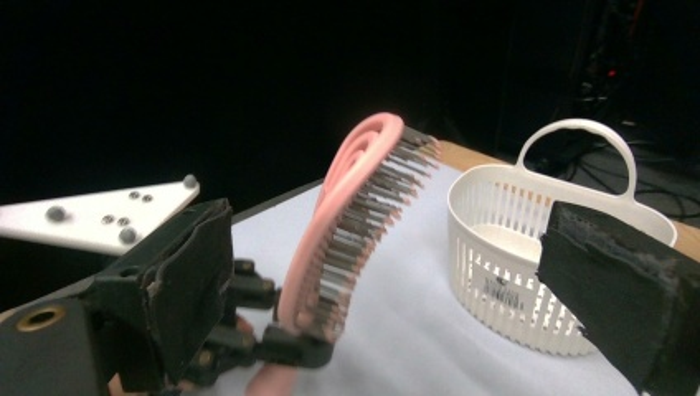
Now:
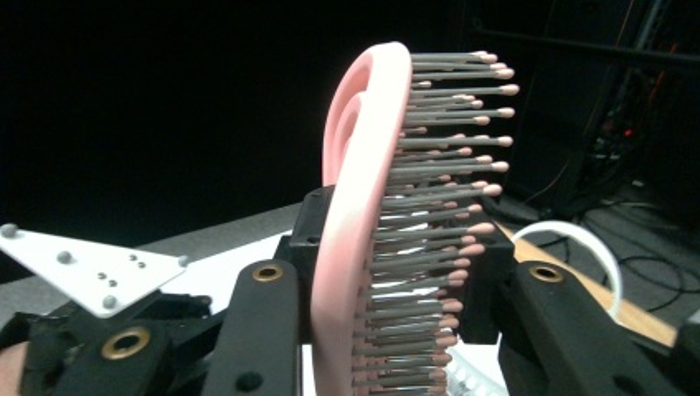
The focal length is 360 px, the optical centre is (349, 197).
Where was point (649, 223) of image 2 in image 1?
[644, 159]
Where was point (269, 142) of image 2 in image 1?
[262, 131]
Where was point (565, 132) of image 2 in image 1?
[551, 79]
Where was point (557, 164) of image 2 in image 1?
[547, 112]
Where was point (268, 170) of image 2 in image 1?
[264, 159]
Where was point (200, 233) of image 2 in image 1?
hidden
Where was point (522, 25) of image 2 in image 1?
out of view
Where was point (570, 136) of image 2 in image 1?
[556, 82]
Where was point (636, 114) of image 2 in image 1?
[618, 53]
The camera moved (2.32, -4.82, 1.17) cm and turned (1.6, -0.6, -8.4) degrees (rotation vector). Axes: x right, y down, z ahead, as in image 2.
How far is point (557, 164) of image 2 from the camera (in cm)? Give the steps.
Same point in image 1: (547, 112)
Lens distortion: small
Without the rotation = (547, 112) rotated by (-1.6, 0.6, 8.4) degrees = (561, 152)
Disparity in y = 152 - 164 = -12 px
Pixels from centre = 152 - 197 = -45 px
Depth = (focal length × move down - pixels from centre × move ahead) / disparity = (360 × (-4.82) - (-45) × 1.17) / (-12) = (-1735.2 - (-52.65)) / (-12) = -1682.55 / (-12) = 140.2 cm
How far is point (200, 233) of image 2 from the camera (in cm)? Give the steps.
Same point in image 1: hidden, so can't triangulate
Estimated depth ≈ 139.8 cm
